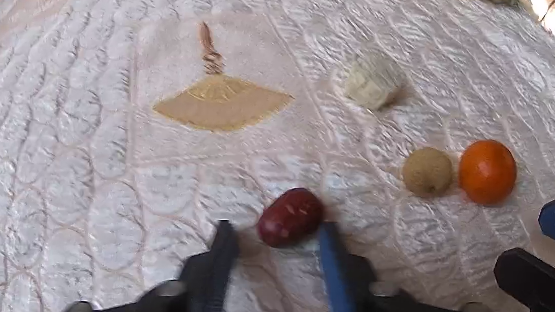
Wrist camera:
[request] In the wrist camera image, does the red date need to be moved right or left to be at the small brown fruit near x=427, y=170?
(A) right
(B) left
[reply] A
[request] Is the red date too wide for the fingers, given they open to 30 mm?
(A) No
(B) Yes
[reply] A
